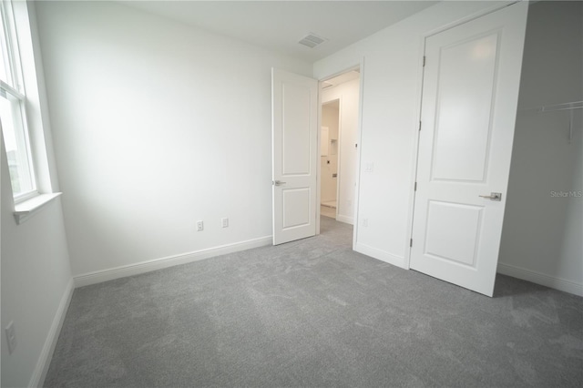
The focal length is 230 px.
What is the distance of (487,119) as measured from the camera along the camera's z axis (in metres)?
2.01

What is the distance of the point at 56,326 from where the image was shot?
1.60 m

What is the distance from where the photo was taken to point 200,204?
9.26ft

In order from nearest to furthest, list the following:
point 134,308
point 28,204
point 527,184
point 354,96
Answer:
point 28,204, point 134,308, point 527,184, point 354,96

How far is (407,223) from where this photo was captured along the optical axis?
2.60m

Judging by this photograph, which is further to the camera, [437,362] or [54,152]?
[54,152]

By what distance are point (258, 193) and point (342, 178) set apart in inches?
82.8

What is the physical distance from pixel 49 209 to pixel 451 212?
3457 millimetres

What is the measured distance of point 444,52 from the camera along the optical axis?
2203 mm

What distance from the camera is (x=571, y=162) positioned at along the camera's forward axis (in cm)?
208

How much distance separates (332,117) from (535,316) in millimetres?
5492

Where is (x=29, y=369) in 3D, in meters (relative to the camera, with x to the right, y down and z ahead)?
(-1.33, 0.89, 1.18)

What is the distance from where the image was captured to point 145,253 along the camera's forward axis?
2.53 m

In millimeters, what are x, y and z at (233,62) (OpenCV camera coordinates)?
(-716, -1629, 2863)

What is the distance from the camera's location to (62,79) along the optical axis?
79.9 inches

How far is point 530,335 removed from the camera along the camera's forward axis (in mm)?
1622

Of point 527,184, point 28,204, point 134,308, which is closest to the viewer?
point 28,204

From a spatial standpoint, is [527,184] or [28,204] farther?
[527,184]

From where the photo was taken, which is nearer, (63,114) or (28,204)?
(28,204)

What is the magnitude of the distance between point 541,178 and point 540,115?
0.61 metres

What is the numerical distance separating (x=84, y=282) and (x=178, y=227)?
0.96 metres

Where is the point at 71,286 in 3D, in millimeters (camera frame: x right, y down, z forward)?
(-2034, 855, 2139)

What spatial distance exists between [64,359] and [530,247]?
3.97m
